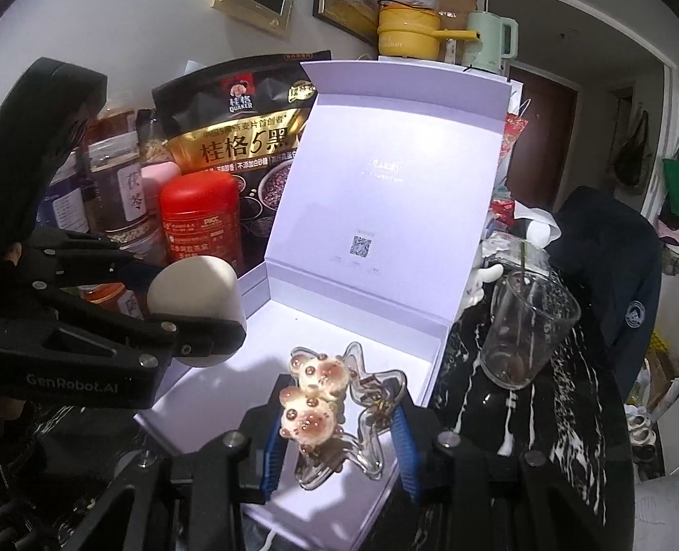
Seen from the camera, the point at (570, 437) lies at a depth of 21.1 cm.
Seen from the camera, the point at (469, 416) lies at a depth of 24.5 cm.
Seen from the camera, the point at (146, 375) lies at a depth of 7.5 cm.
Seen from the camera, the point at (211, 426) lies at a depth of 21.8 cm.
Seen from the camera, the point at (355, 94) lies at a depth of 30.8 cm.
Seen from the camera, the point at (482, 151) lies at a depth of 25.6 cm.
